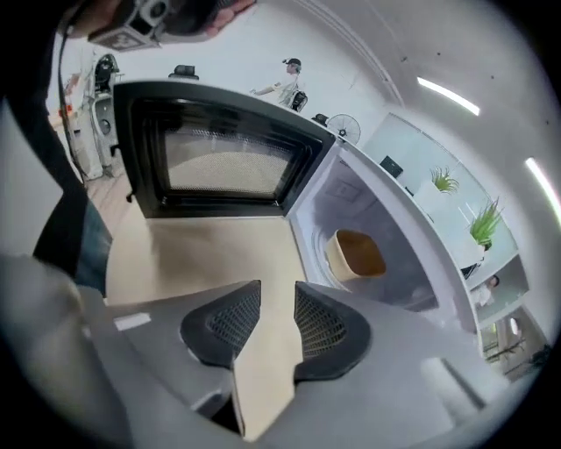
Q: dist the spot at <393, 159> to the spot at <329, 120>? Measure in cm.
A: 205
Q: dist the spot at <323, 123> to the spot at <384, 160>? Measure in cm.
A: 158
Q: dist the spot at <333, 112> to the spot at <387, 166>? Measure in cm.
A: 183
Q: i need the depth for the spot at <333, 112>
Measure in cm.
A: 260
Q: Estimate how far from the lens the spot at <329, 120> is. Measure in cm.
A: 249
Q: Check which of the spot at <387, 166> and the spot at <393, 159> is farther from the camera.
A: spot at <393, 159>
Q: How far does the camera sit from the spot at <384, 160>? Measure in cm.
A: 218
